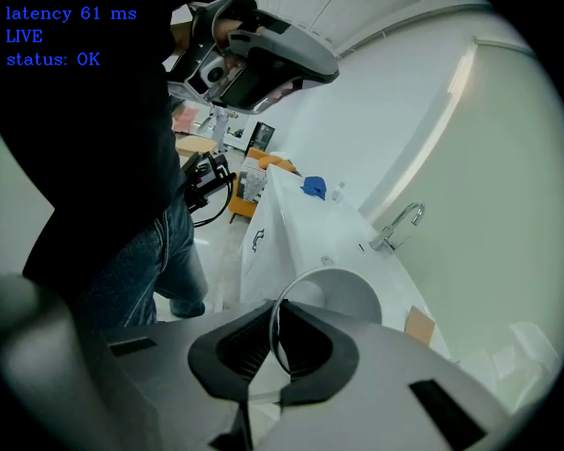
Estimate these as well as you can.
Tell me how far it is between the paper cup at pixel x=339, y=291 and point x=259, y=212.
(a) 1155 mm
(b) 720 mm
b
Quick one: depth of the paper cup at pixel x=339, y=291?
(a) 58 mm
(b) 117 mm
b
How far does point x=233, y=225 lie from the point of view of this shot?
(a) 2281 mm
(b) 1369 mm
b
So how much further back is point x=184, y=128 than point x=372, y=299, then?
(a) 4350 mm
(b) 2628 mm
b
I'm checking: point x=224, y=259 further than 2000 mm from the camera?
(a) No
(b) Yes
a
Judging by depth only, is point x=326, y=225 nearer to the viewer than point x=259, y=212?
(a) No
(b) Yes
b
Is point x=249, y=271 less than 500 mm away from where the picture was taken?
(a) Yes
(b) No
b
